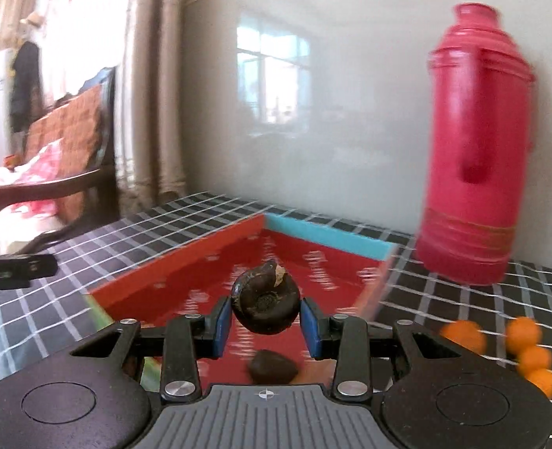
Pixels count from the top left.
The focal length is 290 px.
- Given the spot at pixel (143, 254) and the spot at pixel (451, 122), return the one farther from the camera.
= spot at pixel (143, 254)
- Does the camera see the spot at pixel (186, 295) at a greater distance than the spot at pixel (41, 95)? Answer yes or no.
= no
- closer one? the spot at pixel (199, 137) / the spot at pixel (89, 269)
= spot at pixel (89, 269)
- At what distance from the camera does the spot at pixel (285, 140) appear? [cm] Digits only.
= 56.2
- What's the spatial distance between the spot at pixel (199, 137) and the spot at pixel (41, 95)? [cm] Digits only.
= 170.6
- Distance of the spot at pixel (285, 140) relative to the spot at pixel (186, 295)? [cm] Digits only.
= 38.8
